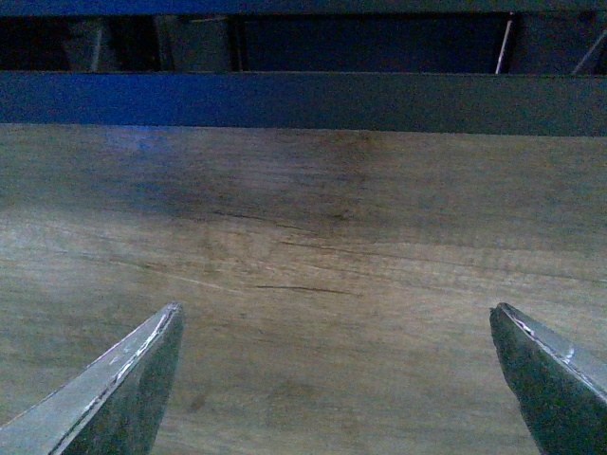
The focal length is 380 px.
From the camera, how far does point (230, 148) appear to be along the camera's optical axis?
244 millimetres

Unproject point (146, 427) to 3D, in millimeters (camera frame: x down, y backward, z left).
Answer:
(43, -82, 34)

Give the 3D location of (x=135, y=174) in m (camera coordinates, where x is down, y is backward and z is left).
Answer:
(-0.040, -0.261, 0.117)

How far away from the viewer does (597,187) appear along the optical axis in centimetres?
22.0

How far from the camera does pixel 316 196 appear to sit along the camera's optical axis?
0.25 meters

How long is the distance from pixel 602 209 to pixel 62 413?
0.905 ft

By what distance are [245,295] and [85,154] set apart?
15.0cm

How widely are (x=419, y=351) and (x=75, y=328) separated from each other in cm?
28.0

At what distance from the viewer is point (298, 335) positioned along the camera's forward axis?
28.9cm

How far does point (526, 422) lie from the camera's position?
0.286 ft

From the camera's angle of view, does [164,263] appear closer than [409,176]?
No

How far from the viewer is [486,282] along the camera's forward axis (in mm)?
250

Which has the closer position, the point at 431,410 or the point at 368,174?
the point at 368,174

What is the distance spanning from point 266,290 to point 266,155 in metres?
0.10

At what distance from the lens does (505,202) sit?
0.23 m

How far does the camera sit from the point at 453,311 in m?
0.26

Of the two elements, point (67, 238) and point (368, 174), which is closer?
point (368, 174)

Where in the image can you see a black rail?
(304, 100)
